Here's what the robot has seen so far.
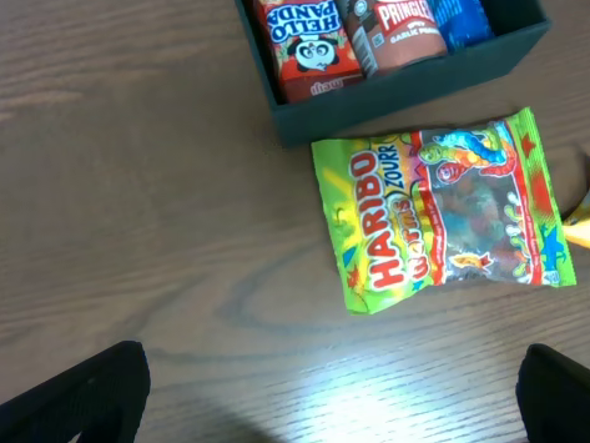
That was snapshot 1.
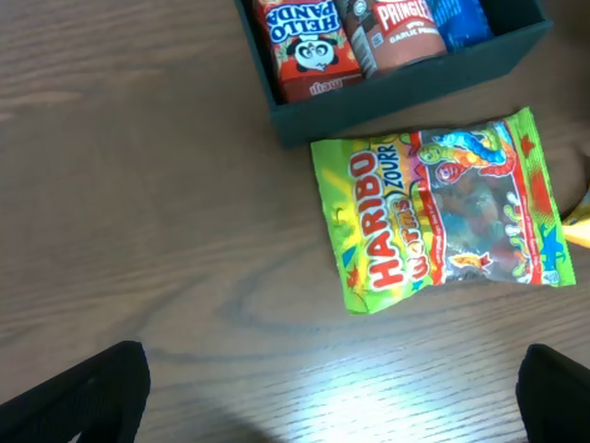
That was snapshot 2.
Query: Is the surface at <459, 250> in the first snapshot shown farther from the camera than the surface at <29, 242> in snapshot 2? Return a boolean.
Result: false
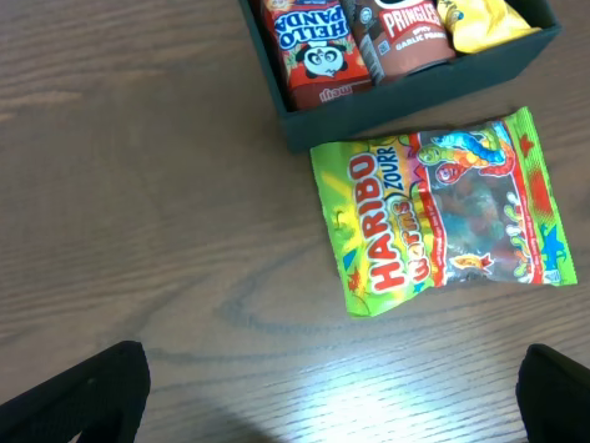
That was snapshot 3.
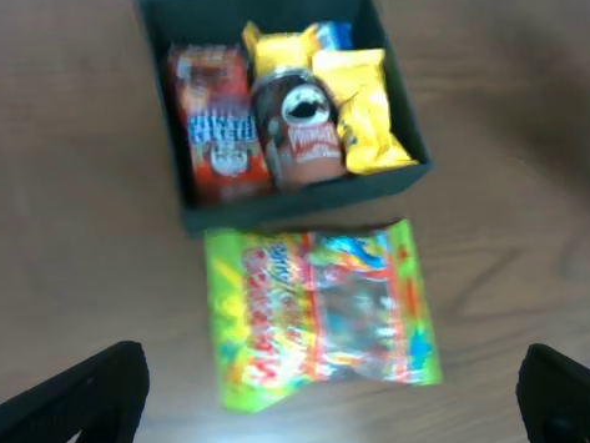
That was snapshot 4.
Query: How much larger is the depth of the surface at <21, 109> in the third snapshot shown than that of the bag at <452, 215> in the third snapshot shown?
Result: 7.9 centimetres
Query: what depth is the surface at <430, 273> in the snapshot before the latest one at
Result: 28.9 centimetres
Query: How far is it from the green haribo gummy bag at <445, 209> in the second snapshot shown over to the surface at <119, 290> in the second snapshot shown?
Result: 26.8 centimetres
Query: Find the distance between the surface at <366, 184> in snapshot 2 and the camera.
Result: 30.5 centimetres
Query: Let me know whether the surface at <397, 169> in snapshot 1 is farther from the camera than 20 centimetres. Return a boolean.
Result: true
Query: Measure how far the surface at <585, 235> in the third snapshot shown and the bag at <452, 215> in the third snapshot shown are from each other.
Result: 12.3 centimetres
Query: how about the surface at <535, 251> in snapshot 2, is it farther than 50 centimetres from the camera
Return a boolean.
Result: false
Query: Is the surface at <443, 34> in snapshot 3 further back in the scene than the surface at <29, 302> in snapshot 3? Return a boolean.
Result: false
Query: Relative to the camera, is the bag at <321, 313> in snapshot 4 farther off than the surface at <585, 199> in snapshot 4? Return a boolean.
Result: false
